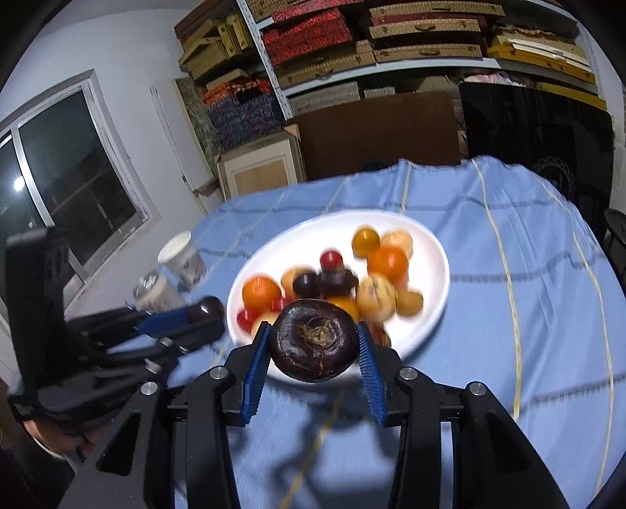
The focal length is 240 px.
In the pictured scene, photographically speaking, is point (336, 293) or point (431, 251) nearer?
point (336, 293)

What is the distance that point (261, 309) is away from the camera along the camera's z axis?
259 mm

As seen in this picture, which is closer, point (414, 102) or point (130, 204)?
point (414, 102)

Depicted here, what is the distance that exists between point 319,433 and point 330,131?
127.2cm

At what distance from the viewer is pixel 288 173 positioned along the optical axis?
50.43 inches

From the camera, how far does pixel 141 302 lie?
26.9 cm

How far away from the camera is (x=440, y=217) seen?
0.329m

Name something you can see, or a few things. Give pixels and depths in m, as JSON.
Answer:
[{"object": "dark brown round fruit", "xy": [313, 344], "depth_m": 0.104}, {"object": "paper cup", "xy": [184, 258], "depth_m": 0.354}, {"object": "white plate", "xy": [434, 250], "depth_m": 0.243}, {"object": "drink can", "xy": [157, 291], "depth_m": 0.279}]

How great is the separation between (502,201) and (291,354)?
41.8 centimetres

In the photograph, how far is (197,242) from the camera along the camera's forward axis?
54.3cm

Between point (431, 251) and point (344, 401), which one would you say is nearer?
point (344, 401)

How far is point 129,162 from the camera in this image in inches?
38.31

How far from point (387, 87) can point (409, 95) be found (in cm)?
14.2

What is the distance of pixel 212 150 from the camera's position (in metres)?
1.454

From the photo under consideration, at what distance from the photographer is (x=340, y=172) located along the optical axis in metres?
1.238

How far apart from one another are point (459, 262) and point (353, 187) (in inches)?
11.95

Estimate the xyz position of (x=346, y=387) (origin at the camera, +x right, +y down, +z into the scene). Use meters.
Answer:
(0.028, 0.108, 0.195)

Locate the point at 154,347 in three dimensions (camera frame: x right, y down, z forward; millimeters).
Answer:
(-93, 47, 112)
